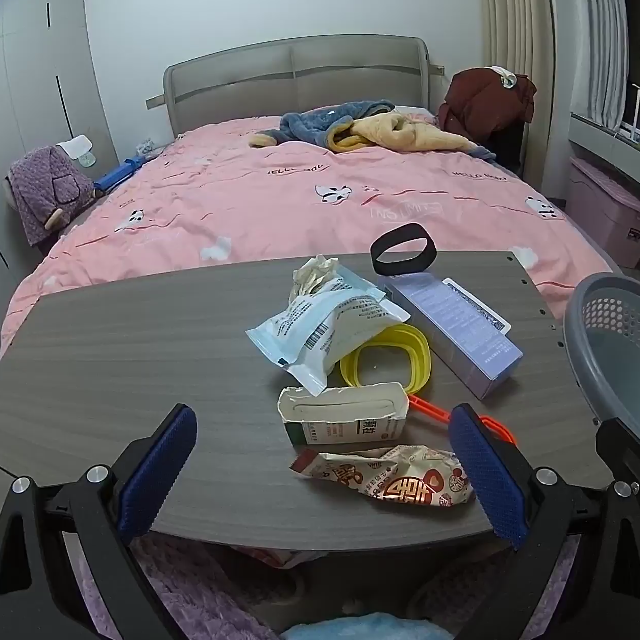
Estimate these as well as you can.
> To move the purple box located at (464, 332) away from the middle of the image, do I slide it left or right?
a: left b: right
b
> If this picture were rotated 90 degrees clockwise, which of the white-blue plastic pouch or the red-patterned snack wrapper would be further left?
a: the red-patterned snack wrapper b: the white-blue plastic pouch
a
> Imagine wiping the image blank with a sideways stroke beginning at the right border. Does the purple box located at (464, 332) vanish ahead of the centre point?
a: yes b: no
a
